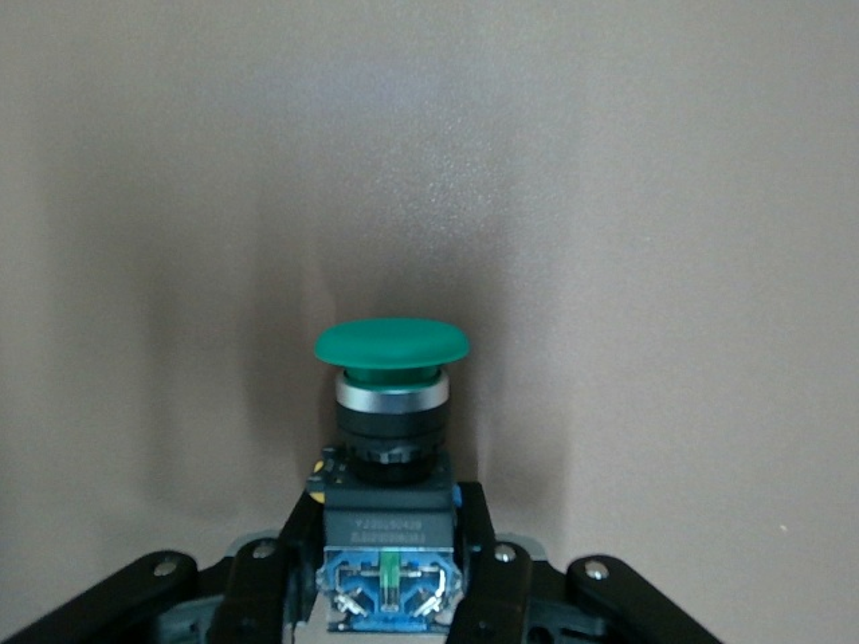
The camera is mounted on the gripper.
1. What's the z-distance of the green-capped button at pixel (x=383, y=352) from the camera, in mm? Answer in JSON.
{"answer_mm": 122}
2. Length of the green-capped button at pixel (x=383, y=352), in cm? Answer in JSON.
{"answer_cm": 3.7}
